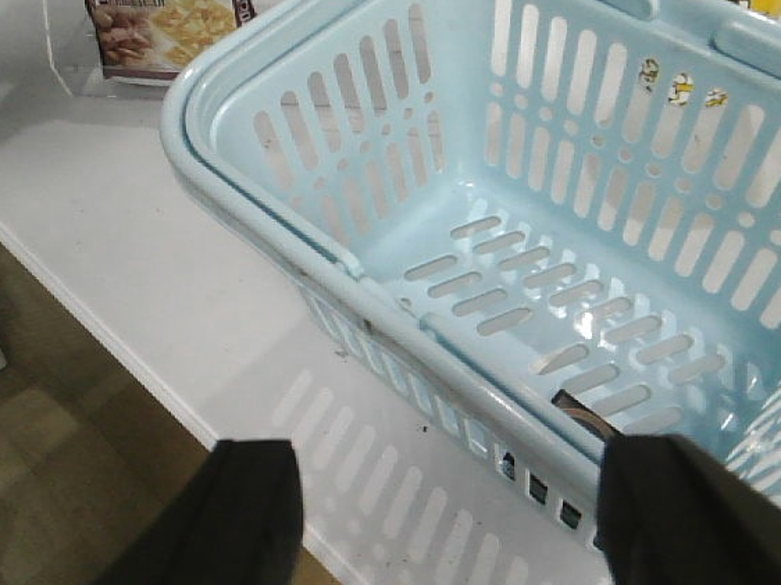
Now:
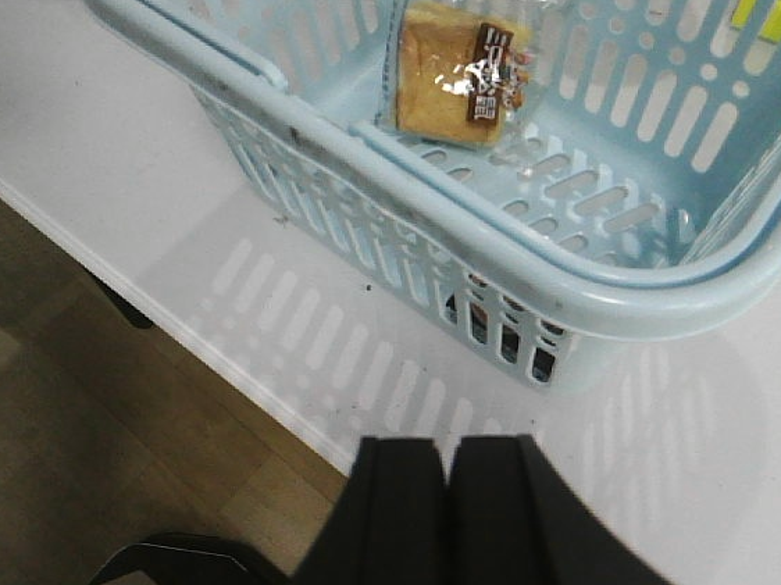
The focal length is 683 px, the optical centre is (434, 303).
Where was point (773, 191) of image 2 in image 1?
out of view
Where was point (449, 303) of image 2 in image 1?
[507, 458]
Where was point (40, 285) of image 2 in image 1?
[102, 364]
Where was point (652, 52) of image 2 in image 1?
[720, 212]
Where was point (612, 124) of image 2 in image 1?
[676, 273]
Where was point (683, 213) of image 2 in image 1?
[751, 367]
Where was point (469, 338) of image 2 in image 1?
[526, 496]
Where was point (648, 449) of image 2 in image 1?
out of view
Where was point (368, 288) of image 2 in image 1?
[424, 429]
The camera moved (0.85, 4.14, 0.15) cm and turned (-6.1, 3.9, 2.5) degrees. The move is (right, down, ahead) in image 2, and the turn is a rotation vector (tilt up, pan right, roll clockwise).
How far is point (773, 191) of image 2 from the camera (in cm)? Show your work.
Same point in image 1: out of view, so can't triangulate
Estimated depth ≈ 21.8 cm
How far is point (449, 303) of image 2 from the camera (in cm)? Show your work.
Same point in image 1: (507, 458)
Lens distortion: small
Corrected for the turn = (507, 458) rotated by (6.1, -3.9, -2.5) degrees = (464, 380)
Shift in y = 380 - 303 = 77 px
Pixels from centre = 380 - 303 = 77 px
Depth = (focal length × move down - pixels from centre × move ahead) / shift = (683 × 4.14 - 77 × 0.15) / 77 = (2827.62 - 11.55) / 77 = 2816.07 / 77 = 36.6 cm
